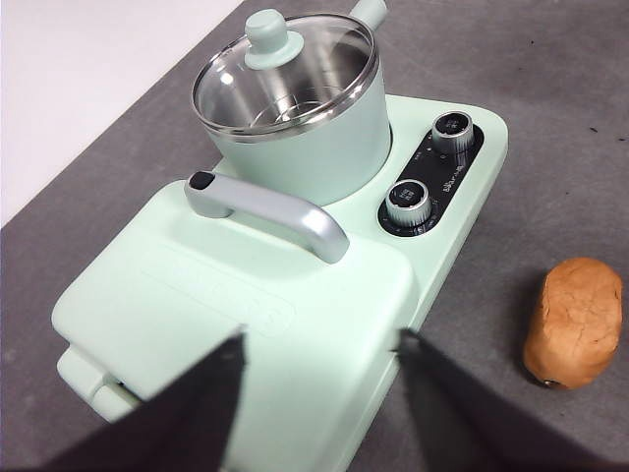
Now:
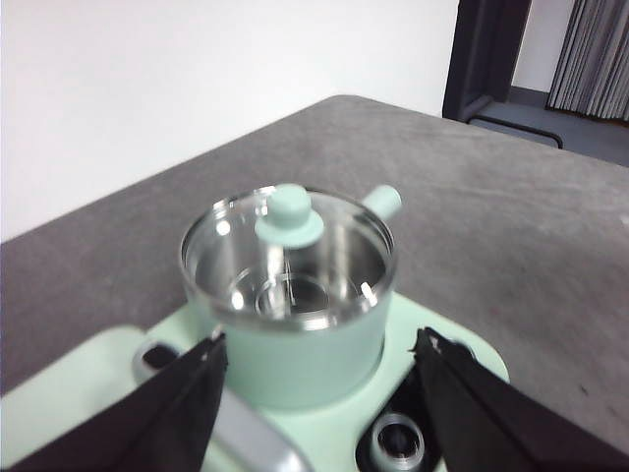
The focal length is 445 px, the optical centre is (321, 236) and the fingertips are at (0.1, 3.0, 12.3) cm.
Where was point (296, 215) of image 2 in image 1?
[273, 35]
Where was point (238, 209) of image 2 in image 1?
[233, 59]
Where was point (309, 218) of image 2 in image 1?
[288, 37]
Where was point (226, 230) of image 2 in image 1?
[230, 80]
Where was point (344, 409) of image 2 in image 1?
[365, 190]
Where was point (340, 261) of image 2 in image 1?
[331, 78]
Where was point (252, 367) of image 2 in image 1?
[280, 172]
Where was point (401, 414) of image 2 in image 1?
[409, 179]
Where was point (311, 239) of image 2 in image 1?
[294, 53]
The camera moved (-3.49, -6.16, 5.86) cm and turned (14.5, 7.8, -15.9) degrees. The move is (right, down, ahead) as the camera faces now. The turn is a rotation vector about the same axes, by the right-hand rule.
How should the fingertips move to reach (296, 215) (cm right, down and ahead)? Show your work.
Same point in image 1: (273, 35)
Lens distortion: small
Corrected for the turn = (273, 35) rotated by (-14.5, -7.8, 15.9) degrees = (256, 143)
Disparity in y = 143 - 215 = -72 px
Pixels from centre = 143 - 236 = -93 px
Depth = (focal length · move down - pixels from centre · move ahead) / disparity = (445 · (-6.16) - (-93) · 5.86) / (-72) = (-2741.2 - (-544.98)) / (-72) = -2196.22 / (-72) = 30.5 cm
Right of the camera = (x - centre x) · depth / focal length = (296 - 321) · 30.5 / 445 = -1.7 cm
Down from the camera = (y - centre y) · depth / focal length = (215 - 236) · 30.5 / 445 = -1.4 cm
Offset = (right, down, depth) - fingertips = (-1.7, -1.4, 30.5) - (0.1, 3.0, 12.3) = (-1.8, -4.4, 18.2) cm
Would the fingertips close on that exact spot? no
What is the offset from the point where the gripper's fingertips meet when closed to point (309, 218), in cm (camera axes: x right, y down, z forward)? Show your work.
Same point in image 1: (288, 37)
Lens distortion: small
Corrected for the turn = (288, 37) rotated by (-14.5, -7.8, 15.9) degrees = (269, 149)
Disparity in y = 149 - 218 = -69 px
Pixels from centre = 149 - 236 = -87 px
Depth = (focal length · move down - pixels from centre · move ahead) / disparity = (445 · (-6.16) - (-87) · 5.86) / (-69) = (-2741.2 - (-509.82)) / (-69) = -2231.38 / (-69) = 32.3 cm
Right of the camera = (x - centre x) · depth / focal length = (309 - 321) · 32.3 / 445 = -0.9 cm
Down from the camera = (y - centre y) · depth / focal length = (218 - 236) · 32.3 / 445 = -1.3 cm
Offset = (right, down, depth) - fingertips = (-0.9, -1.3, 32.3) - (0.1, 3.0, 12.3) = (-1.0, -4.3, 20.0) cm
Would the fingertips close on that exact spot? no
